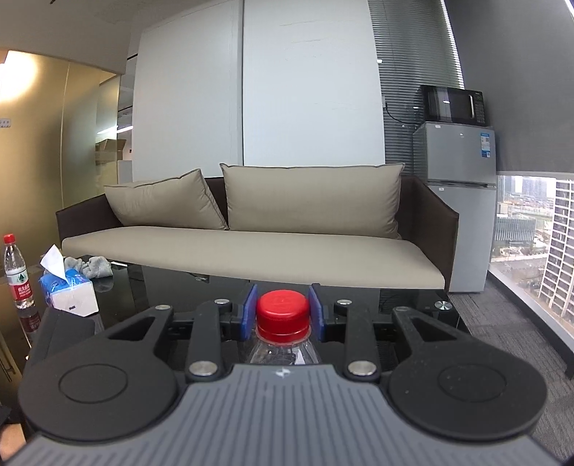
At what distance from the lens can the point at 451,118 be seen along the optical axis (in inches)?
52.06

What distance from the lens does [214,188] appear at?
62.20 inches

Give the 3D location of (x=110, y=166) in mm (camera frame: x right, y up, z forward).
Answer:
(-2642, 977, 3305)

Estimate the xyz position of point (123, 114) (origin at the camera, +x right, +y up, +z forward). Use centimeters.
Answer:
(-248.9, 179.4, 323.6)

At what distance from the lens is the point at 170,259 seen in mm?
969

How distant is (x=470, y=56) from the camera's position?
1272 millimetres

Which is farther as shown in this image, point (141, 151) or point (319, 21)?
point (141, 151)

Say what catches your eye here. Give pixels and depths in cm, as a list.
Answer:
- beige sofa (249,244): 115.2 cm
- small fridge (456,201): 133.4 cm
- microwave (452,104): 130.4 cm
- tissue box (68,288): 38.1 cm

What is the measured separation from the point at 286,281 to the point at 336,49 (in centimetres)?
151.5

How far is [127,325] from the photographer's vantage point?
2.90 inches

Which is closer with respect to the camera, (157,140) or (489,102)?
(489,102)

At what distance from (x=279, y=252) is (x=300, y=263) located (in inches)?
5.43

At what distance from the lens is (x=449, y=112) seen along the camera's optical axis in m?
1.323

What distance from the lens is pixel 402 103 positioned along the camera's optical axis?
5.711 feet

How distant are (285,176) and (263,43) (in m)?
1.071

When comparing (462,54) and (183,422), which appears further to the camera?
(462,54)

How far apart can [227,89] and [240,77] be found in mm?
127

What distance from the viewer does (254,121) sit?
1689 mm
